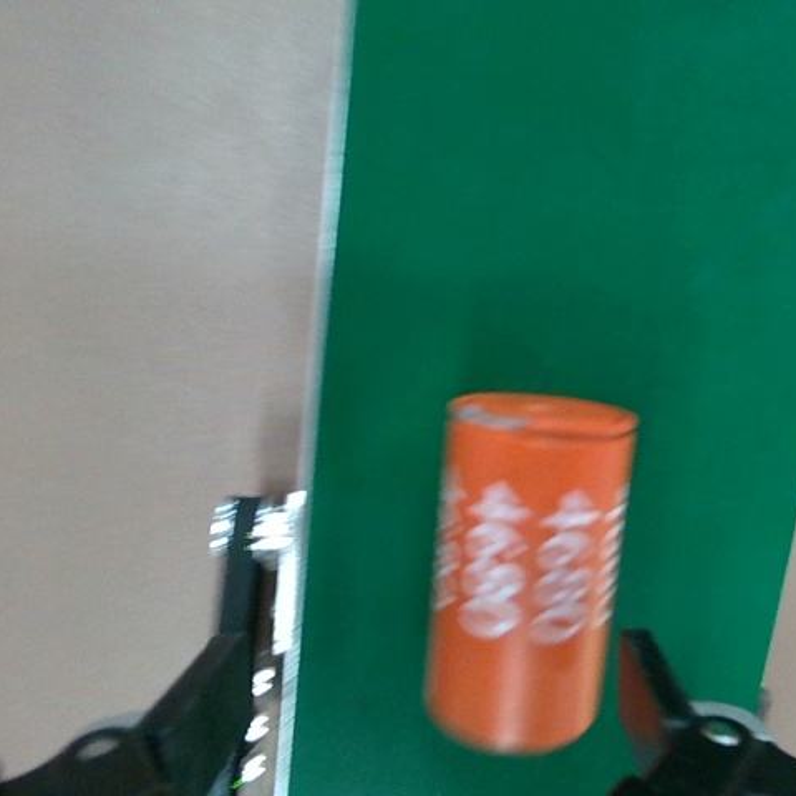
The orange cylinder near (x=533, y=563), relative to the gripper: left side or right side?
right
